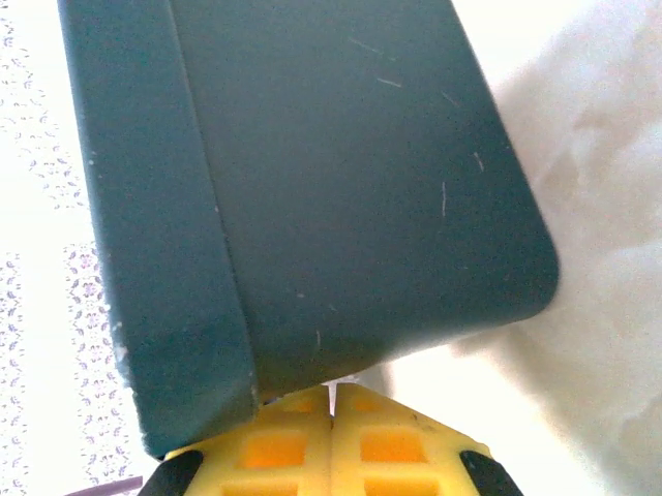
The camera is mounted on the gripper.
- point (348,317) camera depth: 6 centimetres
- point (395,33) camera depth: 7 centimetres
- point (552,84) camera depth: 7 centimetres
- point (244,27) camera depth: 6 centimetres
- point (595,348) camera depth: 7 centimetres
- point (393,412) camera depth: 8 centimetres
